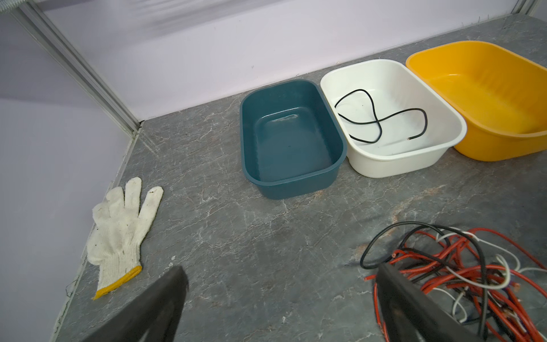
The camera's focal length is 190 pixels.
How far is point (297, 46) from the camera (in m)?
0.536
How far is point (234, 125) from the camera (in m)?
0.475
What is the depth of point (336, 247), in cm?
27.1
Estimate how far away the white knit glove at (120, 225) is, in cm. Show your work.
Actual size ≈ 21.2 cm
Edge pixels: (101, 295), (134, 177)
Size in pixels = √((134 − 101)² + (295 − 177)²) = 123 px
Depth = focal length × actual size ÷ size in pixels = 190 × 21.2 ÷ 123 = 32.7 cm
